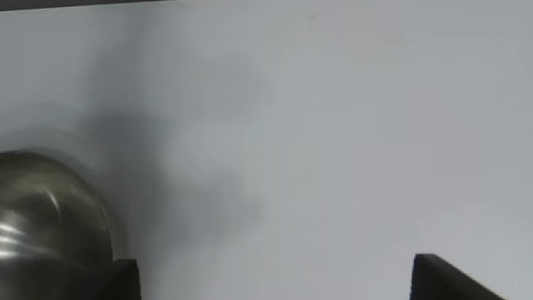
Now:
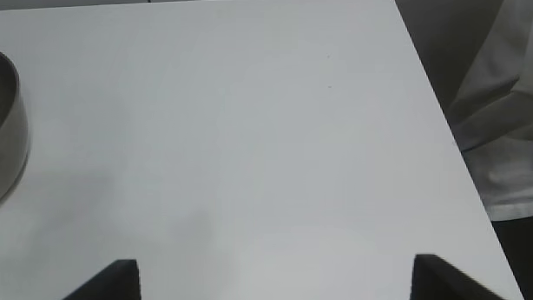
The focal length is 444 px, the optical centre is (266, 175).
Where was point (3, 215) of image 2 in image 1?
out of view
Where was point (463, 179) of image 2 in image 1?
out of view
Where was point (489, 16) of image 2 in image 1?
out of view
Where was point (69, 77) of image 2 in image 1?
[177, 149]
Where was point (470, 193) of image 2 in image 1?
out of view
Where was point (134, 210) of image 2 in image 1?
out of view
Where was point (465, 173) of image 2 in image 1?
out of view
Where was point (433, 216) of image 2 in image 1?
out of view
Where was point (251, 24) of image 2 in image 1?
[350, 77]
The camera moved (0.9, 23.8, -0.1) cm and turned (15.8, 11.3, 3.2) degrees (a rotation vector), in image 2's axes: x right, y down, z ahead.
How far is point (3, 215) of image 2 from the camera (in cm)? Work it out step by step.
In image 1: out of view, so can't triangulate
Depth by eye ~ 38.9 cm
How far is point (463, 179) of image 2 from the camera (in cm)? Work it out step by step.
In image 1: out of view, so can't triangulate
Depth by eye ~ 43.7 cm
